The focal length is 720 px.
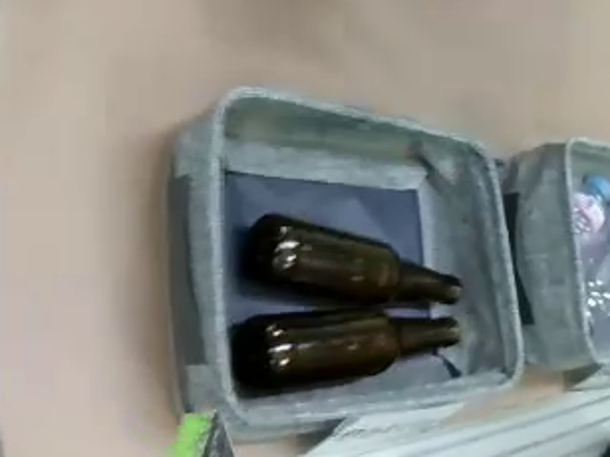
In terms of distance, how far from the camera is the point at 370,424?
51.2cm

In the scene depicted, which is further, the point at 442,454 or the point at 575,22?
the point at 575,22

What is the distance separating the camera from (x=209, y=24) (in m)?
0.591

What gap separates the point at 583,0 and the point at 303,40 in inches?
21.48

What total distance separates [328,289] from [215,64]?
0.209 meters

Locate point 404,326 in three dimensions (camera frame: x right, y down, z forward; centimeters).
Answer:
(7.7, 7.8, 56.1)

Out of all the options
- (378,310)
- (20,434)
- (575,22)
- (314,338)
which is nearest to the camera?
(20,434)

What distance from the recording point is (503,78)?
80.0 cm

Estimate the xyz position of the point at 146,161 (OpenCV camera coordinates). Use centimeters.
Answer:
(-11.9, -4.9, 52.7)

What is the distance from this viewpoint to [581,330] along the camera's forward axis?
0.610m

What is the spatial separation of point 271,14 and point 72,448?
403 millimetres

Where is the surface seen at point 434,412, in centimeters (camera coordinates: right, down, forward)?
(9.7, 14.2, 53.5)

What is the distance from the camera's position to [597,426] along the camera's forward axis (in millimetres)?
931

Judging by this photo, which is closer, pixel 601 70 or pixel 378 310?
pixel 378 310

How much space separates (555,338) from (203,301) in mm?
345

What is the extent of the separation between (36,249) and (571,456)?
2.423ft

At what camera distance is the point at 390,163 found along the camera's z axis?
0.645 meters

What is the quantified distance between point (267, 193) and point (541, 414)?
52.3 cm

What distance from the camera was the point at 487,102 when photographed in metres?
0.772

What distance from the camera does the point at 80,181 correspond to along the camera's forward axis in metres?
0.494

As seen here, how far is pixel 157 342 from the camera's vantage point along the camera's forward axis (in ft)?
1.625

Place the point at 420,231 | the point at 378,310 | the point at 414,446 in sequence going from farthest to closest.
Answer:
the point at 414,446 > the point at 420,231 > the point at 378,310

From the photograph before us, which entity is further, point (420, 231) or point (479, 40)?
point (479, 40)
